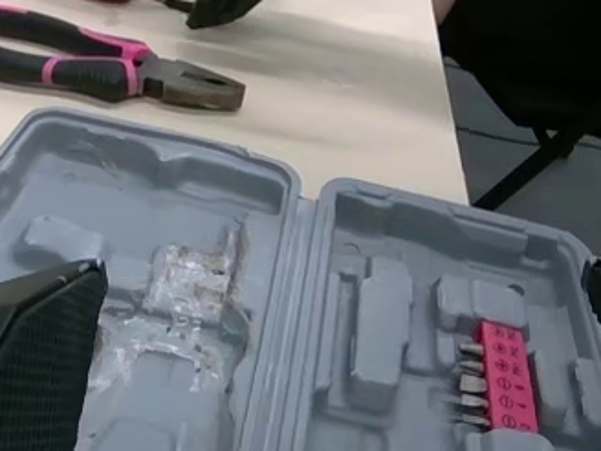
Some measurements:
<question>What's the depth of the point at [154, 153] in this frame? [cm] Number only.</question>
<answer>30.0</answer>
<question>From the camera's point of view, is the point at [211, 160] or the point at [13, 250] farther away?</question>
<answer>point at [211, 160]</answer>
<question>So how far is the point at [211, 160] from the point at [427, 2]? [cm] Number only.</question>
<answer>29.3</answer>
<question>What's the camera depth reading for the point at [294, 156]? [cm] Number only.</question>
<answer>35.1</answer>
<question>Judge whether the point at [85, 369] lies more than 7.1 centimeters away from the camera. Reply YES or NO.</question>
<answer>YES</answer>
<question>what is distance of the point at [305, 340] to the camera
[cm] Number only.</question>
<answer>24.1</answer>
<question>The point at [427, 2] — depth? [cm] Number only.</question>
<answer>52.7</answer>
